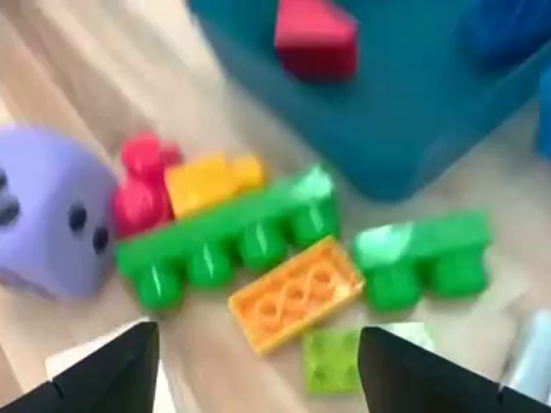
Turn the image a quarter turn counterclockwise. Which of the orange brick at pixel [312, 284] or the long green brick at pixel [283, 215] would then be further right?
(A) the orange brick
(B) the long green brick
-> A
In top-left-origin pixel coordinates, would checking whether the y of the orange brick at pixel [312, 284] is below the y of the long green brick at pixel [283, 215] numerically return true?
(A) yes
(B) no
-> B
